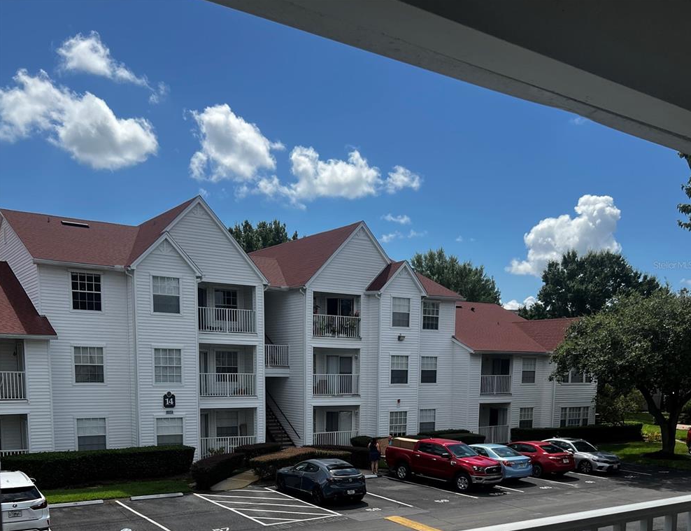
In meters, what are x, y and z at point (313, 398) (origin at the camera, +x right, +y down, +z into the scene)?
(-1.47, 6.12, 25.04)

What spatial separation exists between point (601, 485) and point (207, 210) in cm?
1924

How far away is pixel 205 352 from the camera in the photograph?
2489 centimetres

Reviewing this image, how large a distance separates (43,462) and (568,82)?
66.9 ft

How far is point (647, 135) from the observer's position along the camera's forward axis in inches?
100

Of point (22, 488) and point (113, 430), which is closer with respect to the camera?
point (22, 488)

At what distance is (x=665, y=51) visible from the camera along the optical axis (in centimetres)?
217

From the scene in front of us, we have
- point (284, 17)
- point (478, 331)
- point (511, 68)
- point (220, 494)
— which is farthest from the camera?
point (478, 331)

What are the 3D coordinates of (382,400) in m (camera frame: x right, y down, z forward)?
(1.82, 6.56, 26.41)

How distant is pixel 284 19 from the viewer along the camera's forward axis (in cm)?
163

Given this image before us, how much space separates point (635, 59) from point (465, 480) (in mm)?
18836

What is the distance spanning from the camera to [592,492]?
19.5 meters

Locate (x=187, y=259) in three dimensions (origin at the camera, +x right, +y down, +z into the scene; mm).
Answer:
(-6477, -256, 22320)

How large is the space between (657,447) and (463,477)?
17.8 metres

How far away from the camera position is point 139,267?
21.4 meters

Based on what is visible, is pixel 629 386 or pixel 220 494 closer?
pixel 220 494

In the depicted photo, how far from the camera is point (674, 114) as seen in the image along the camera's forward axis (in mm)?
2324

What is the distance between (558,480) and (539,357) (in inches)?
424

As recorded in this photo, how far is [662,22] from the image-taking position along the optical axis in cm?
215

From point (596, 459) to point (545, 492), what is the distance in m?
5.12

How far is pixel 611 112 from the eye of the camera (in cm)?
230

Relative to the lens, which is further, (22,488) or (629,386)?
(629,386)

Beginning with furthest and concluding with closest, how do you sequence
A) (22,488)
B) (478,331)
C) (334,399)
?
1. (478,331)
2. (334,399)
3. (22,488)
